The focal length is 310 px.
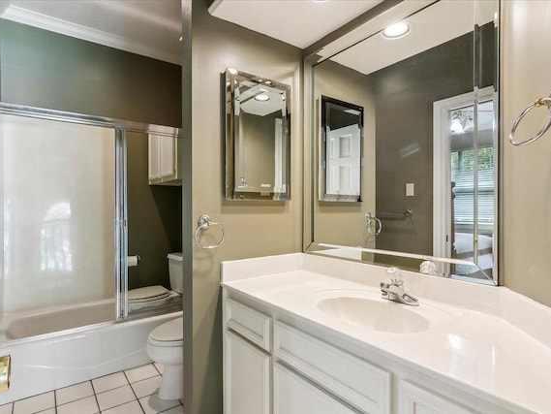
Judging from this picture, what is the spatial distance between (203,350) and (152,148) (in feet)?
6.47

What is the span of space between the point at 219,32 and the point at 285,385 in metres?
1.66

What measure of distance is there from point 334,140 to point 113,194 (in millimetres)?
2015

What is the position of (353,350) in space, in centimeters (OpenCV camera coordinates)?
(24, 44, 96)

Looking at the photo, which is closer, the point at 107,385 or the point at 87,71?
the point at 107,385

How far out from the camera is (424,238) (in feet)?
4.60

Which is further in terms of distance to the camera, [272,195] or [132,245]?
[132,245]

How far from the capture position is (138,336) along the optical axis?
2.38m

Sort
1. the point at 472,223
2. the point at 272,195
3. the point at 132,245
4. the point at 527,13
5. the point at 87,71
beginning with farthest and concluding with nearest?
the point at 132,245, the point at 87,71, the point at 272,195, the point at 472,223, the point at 527,13

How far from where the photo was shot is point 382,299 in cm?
134

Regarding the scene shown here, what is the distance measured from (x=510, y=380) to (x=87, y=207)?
3.05m

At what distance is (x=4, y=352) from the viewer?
189 cm

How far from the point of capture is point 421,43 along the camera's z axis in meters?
1.43

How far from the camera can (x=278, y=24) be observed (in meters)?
1.66

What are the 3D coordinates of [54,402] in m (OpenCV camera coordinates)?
(-1.38, 1.22, 1.89)

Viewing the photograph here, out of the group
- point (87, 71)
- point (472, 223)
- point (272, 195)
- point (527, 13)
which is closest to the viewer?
point (527, 13)

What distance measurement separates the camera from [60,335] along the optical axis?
210 cm

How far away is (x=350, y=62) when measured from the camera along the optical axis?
1.73 m

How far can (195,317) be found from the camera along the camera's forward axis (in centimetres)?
153

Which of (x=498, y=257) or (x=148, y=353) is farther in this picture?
(x=148, y=353)

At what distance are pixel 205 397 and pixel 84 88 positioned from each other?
2.44 m

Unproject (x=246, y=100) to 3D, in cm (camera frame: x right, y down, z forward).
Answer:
(-16, -57, 168)

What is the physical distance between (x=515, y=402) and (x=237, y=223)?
1269 mm
